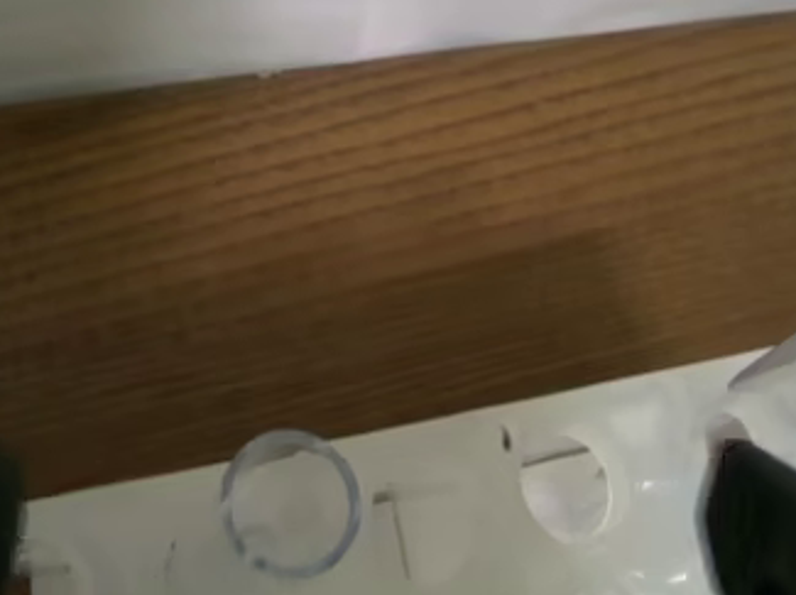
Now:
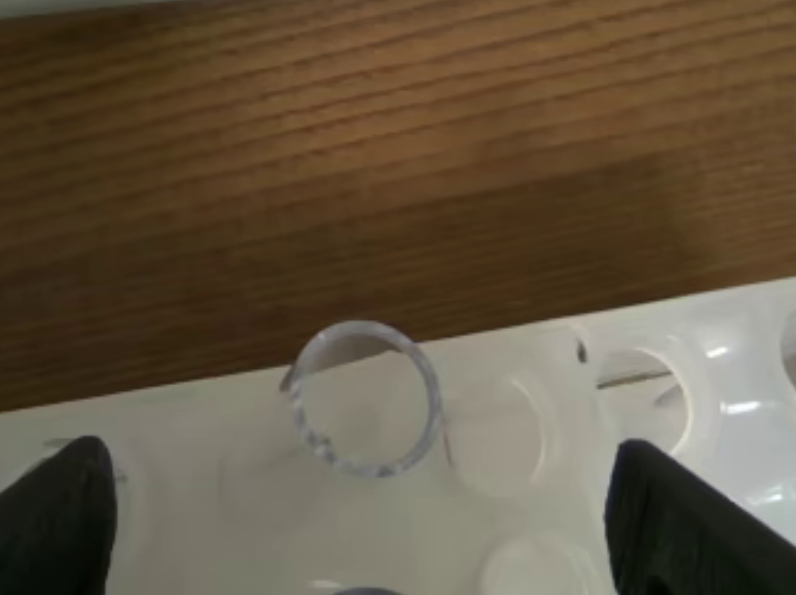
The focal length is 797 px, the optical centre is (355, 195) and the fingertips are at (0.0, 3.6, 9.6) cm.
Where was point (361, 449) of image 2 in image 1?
[301, 545]
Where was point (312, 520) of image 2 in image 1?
out of view
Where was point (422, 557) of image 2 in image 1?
out of view
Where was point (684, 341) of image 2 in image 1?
[603, 425]
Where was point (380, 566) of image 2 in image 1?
out of view
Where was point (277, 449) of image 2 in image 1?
[214, 549]
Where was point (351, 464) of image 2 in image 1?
[279, 566]
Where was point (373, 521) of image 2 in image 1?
out of view
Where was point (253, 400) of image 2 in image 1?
[199, 500]
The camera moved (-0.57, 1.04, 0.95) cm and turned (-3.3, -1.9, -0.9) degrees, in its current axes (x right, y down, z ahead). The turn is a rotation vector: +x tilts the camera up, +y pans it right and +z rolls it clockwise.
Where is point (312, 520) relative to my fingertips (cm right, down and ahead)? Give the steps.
In image 1: out of view, so can't triangulate
Depth by eye ≈ 10.9 cm
Right of the camera = (x - centre x) · depth / focal length = (312 - 355) · 10.9 / 797 = -0.6 cm
Down from the camera = (y - centre y) · depth / focal length = (520 - 195) · 10.9 / 797 = 4.4 cm
Offset = (right, down, depth) - fingertips = (-0.6, 4.4, 10.9) - (0.0, 3.6, 9.6) = (-0.6, 0.8, 1.3) cm
If I closed now, would that point be between the fingertips? maybe
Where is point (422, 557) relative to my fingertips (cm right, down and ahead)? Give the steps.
In image 1: out of view, so can't triangulate
Depth by eye ≈ 11.0 cm
Right of the camera = (x - centre x) · depth / focal length = (422 - 355) · 11.0 / 797 = 0.9 cm
Down from the camera = (y - centre y) · depth / focal length = (557 - 195) · 11.0 / 797 = 5.0 cm
Offset = (right, down, depth) - fingertips = (0.9, 5.0, 11.0) - (0.0, 3.6, 9.6) = (0.9, 1.4, 1.4) cm
If I closed now, would that point be between the fingertips? no
